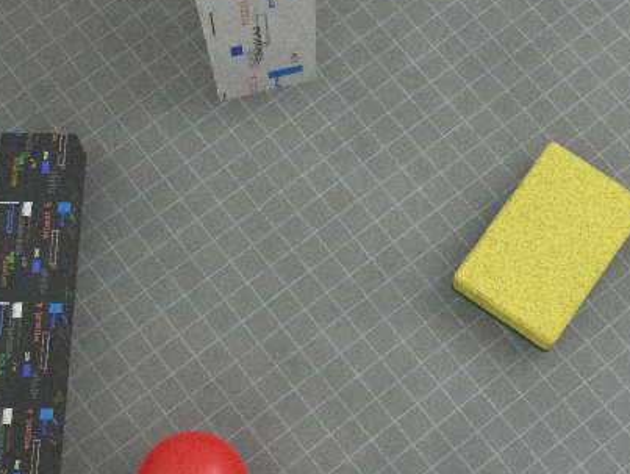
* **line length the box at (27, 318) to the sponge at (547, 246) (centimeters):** 30
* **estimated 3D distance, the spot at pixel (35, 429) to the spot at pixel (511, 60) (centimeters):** 36
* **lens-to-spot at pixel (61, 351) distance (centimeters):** 78
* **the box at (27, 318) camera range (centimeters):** 77
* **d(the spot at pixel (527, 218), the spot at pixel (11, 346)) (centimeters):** 30
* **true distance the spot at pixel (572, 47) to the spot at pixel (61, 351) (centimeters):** 36
